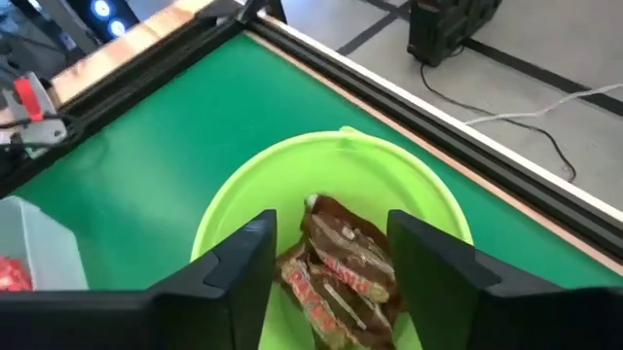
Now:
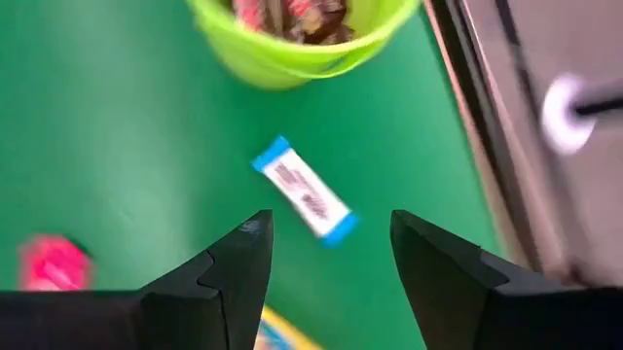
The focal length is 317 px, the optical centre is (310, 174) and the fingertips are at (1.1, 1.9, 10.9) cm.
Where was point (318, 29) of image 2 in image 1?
[388, 297]
